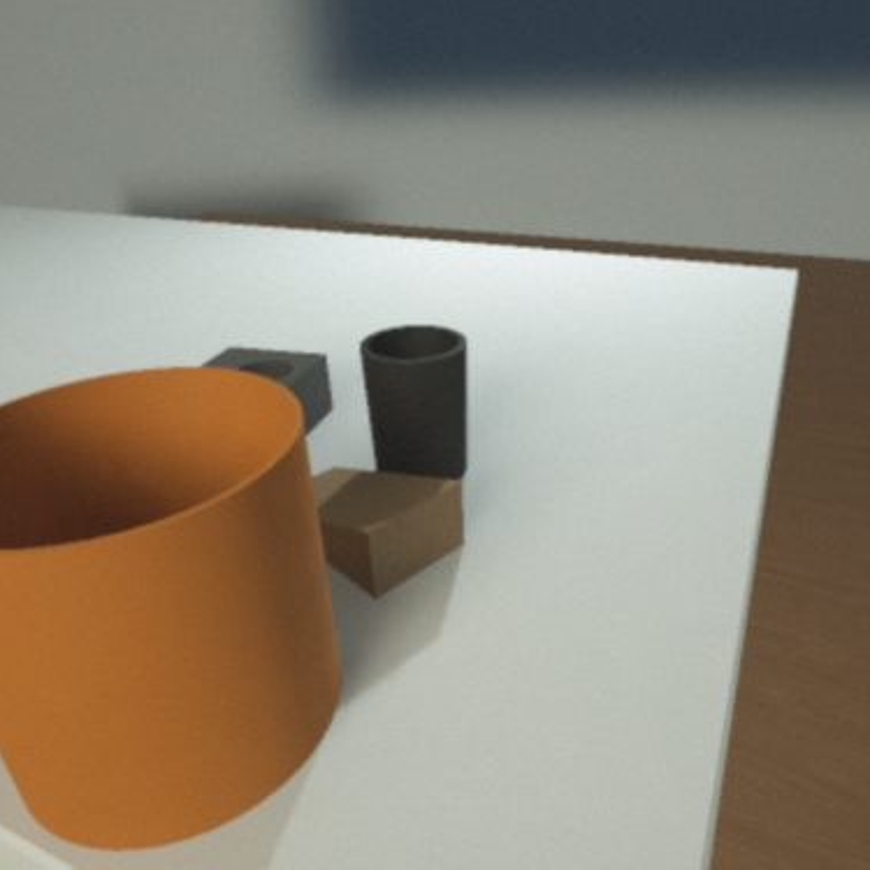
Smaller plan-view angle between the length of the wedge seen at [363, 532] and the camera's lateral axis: 48°
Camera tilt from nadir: 62°
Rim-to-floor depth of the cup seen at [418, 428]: 62 mm
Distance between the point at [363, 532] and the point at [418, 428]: 72 mm
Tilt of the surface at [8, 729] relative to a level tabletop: 89°
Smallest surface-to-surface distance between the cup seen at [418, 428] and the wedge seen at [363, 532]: 6 mm
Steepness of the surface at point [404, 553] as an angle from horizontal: 90°
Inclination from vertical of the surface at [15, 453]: 0°
